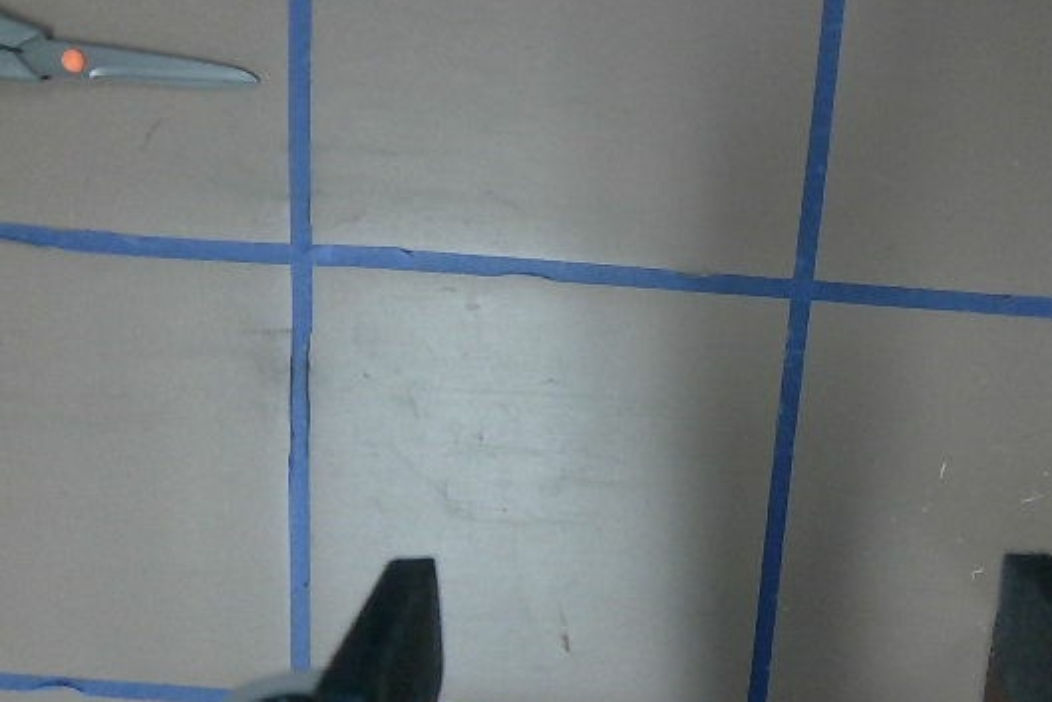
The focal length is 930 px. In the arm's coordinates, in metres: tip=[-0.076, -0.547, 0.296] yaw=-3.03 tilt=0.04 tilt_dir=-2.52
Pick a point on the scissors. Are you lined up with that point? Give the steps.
Scissors: pixel (32, 56)
Where the gripper would land: (671, 303)
Gap right in the picture ≈ -0.287 m
Gap up in the picture ≈ 0.121 m
Picture right, in the arm's axes = (cos(yaw), sin(yaw)) = (cos(-3.03), sin(-3.03)) = (-0.994, -0.111)
Picture up, in the arm's axes = (-sin(yaw), cos(yaw)) = (0.111, -0.994)
Move = gap right × picture right + gap up × picture up = -0.287 × (-0.994, -0.111) + 0.121 × (0.111, -0.994) = (0.299, -0.088) m
Goal = tip + move = (-0.076, -0.547) + (0.299, -0.088) = (0.223, -0.635) m
Distance to move = √(0.299² + (-0.088)²) = 0.312 m
Lined up (within 0.02 m)? 0.312 ≥ 0.02, so no
